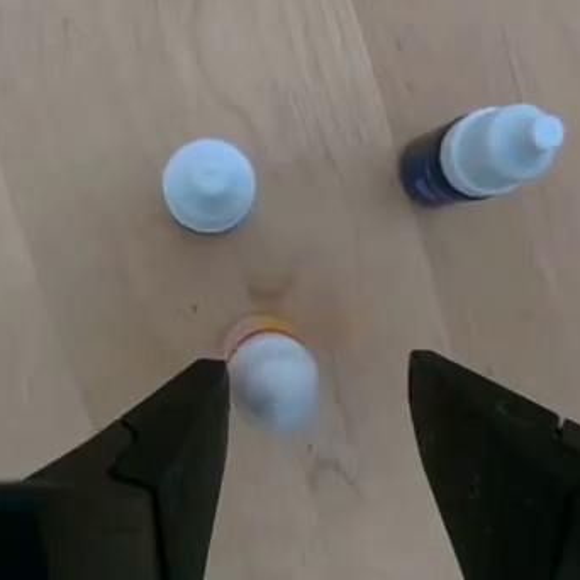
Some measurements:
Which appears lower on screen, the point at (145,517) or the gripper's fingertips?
the point at (145,517)
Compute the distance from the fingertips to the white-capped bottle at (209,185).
around 0.044 m
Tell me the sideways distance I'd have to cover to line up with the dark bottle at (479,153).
right by 0.029 m
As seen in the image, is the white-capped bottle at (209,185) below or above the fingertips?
above
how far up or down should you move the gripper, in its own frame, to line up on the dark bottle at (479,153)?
up by 0.042 m
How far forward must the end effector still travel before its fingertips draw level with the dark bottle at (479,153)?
around 0.009 m
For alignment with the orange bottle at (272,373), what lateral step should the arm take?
left by 0.010 m
